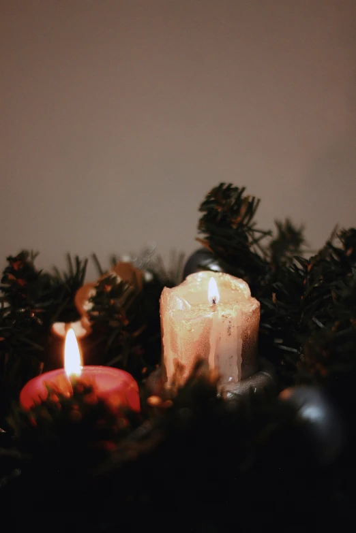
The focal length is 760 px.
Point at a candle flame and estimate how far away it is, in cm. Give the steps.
Position in the image: (71, 354)
Endpoints: (70, 328), (73, 375)
Apparent size = √((73 − 70)² + (375 − 328)²) = 47 px
Real size ≈ 2.7 cm
Distance = focal length × real size / apparent size = 760 × 2.7 / 47 = 43.7 cm
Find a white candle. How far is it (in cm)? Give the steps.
Position in the image: (209, 326)
Endpoints: (202, 271), (221, 383)
Apparent size = √((221 − 202)² + (383 − 271)²) = 114 px
Real size ≈ 6.3 cm
Distance = focal length × real size / apparent size = 760 × 6.3 / 114 = 42.0 cm
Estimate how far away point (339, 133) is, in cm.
62.5
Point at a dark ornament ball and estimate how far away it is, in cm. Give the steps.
Position in the image: (317, 421)
Endpoints: (299, 385), (336, 457)
Apparent size = √((336 − 299)² + (457 − 385)²) = 81 px
Real size ≈ 3.6 cm
Distance = focal length × real size / apparent size = 760 × 3.6 / 81 = 33.8 cm
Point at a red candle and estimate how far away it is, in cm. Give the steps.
Position in the image: (91, 375)
Endpoints: (29, 380), (137, 384)
Apparent size = √((137 − 29)² + (384 − 380)²) = 108 px
Real size ≈ 6.0 cm
Distance = focal length × real size / apparent size = 760 × 6.0 / 108 = 42.2 cm
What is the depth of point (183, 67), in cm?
62.2
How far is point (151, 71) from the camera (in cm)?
62.4
